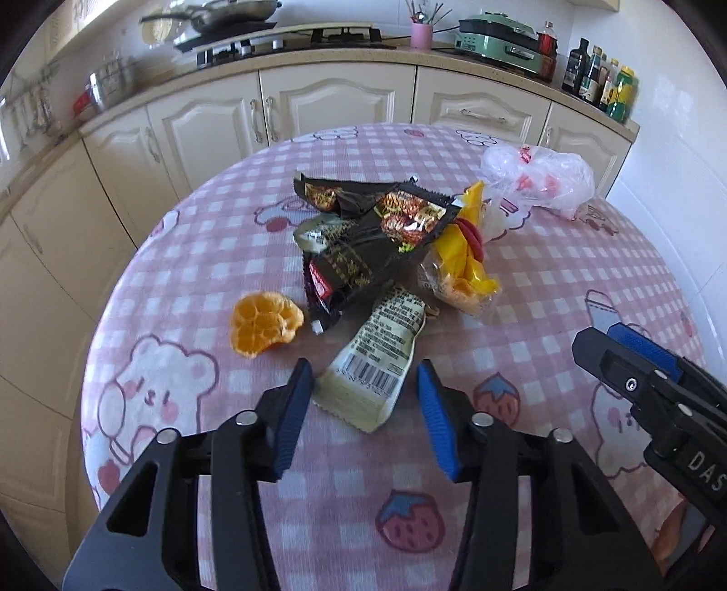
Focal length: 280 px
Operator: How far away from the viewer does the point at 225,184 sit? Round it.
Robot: The depth of the point at 225,184 is 23 cm.
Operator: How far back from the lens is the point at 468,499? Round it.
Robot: The distance between the lens and the point at 468,499 is 9 cm.
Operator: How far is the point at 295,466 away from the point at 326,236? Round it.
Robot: The real-world distance between the point at 295,466 and the point at 326,236 is approximately 13 cm.
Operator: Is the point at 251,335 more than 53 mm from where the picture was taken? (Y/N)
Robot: Y
